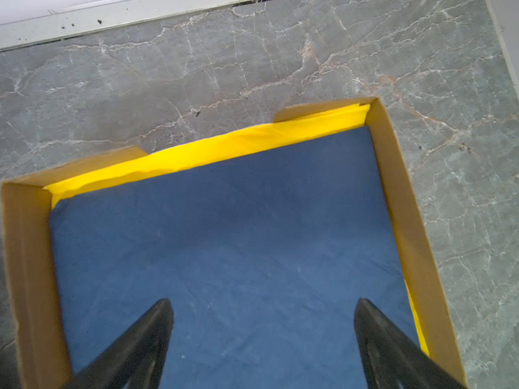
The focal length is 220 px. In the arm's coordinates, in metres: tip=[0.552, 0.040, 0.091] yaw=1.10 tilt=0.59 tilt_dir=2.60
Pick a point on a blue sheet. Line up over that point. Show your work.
Blue sheet: at (258, 237)
Where the gripper would land: (256, 283)
Offset right in the picture ≈ 0.001 m
Offset up in the picture ≈ 0.026 m
Picture right, in the arm's axes = (cos(yaw), sin(yaw)) = (cos(1.10), sin(1.10)) = (0.454, 0.891)
Picture up, in the arm's axes = (-sin(yaw), cos(yaw)) = (-0.891, 0.454)
Move = offset right × picture right + offset up × picture up = 0.001 × (0.454, 0.891) + 0.026 × (-0.891, 0.454) = (-0.023, 0.013) m
New position = tip + move = (0.552, 0.040) + (-0.023, 0.013) = (0.529, 0.053) m
Distance to move = √((-0.023)² + 0.013²) = 0.026 m
Lined up before the move (within 0.02 m)? 0.026 ≥ 0.02, so no
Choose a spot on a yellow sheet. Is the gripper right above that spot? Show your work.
Yellow sheet: at (254, 139)
Where the gripper would land: (256, 283)
Offset right in the picture ≈ -0.002 m
Offset up in the picture ≈ 0.084 m
Picture right, in the arm's axes = (cos(yaw), sin(yaw)) = (cos(1.10), sin(1.10)) = (0.454, 0.891)
Picture up, in the arm's axes = (-sin(yaw), cos(yaw)) = (-0.891, 0.454)
Move = offset right × picture right + offset up × picture up = -0.002 × (0.454, 0.891) + 0.084 × (-0.891, 0.454) = (-0.076, 0.036) m
New position = tip + move = (0.552, 0.040) + (-0.076, 0.036) = (0.476, 0.076) m
Distance to move = √((-0.076)² + 0.036²) = 0.084 m
Lined up (within 0.02 m)? 0.084 ≥ 0.02, so no
